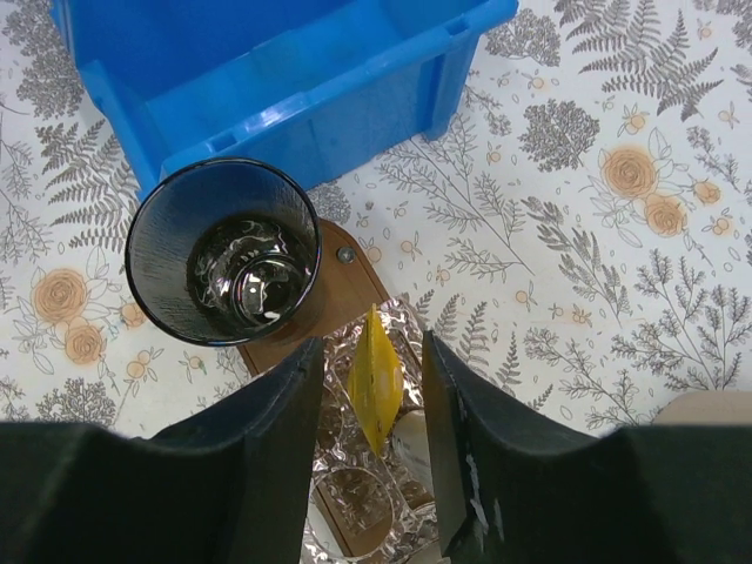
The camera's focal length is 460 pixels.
Projected onto the approach axis, the distance from the fingertips to the blue bin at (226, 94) comes to 262 millimeters.
The side-to-side move that centers the gripper on the blue bin is 117 millimeters left.
